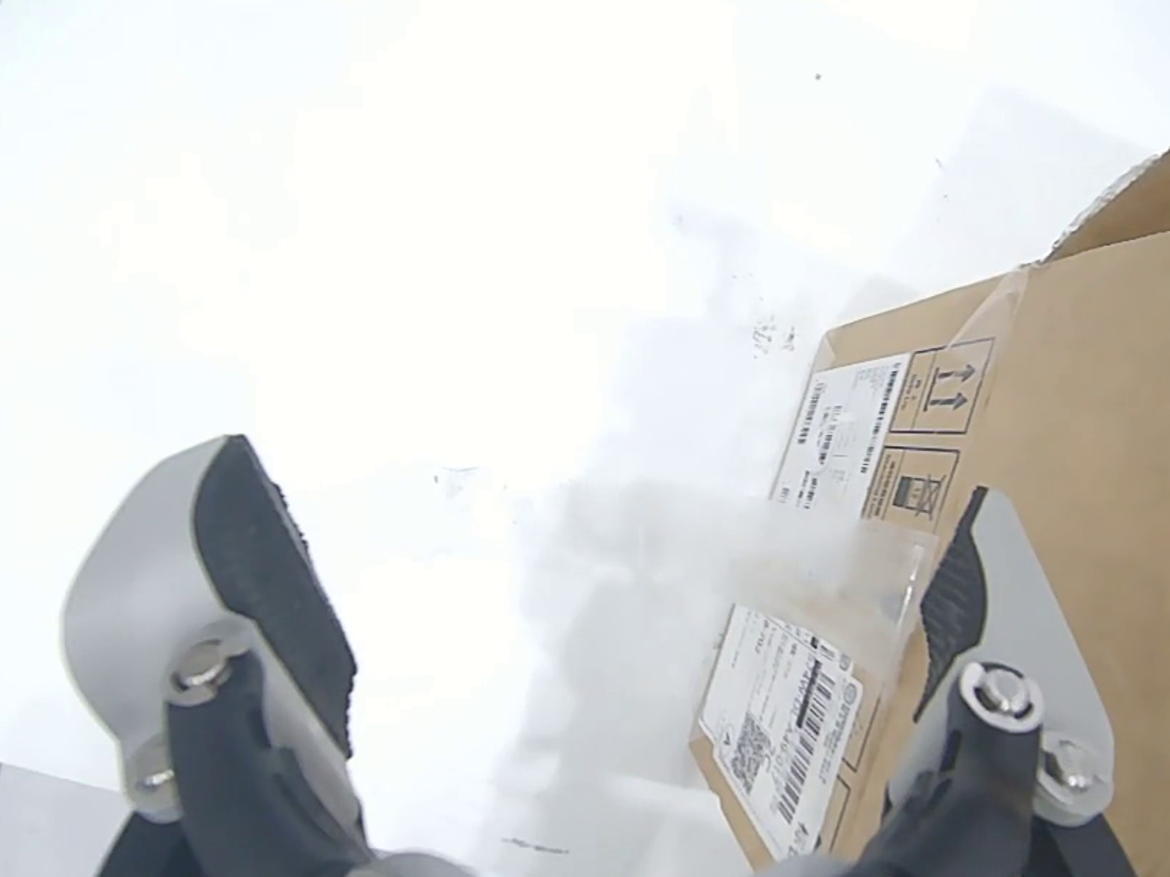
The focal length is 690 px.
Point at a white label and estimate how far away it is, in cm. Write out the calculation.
Location: (780, 701)
Edge pixels: (748, 813), (803, 632)
Apparent span = √((803 − 748)² + (813 − 632)²) = 189 px
Physical span ≈ 7.7 cm
Depth = focal length × physical span ÷ apparent span = 690 × 7.7 ÷ 189 = 28.1 cm
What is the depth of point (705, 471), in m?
0.364
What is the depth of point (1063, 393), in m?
0.177
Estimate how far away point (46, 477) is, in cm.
32.0
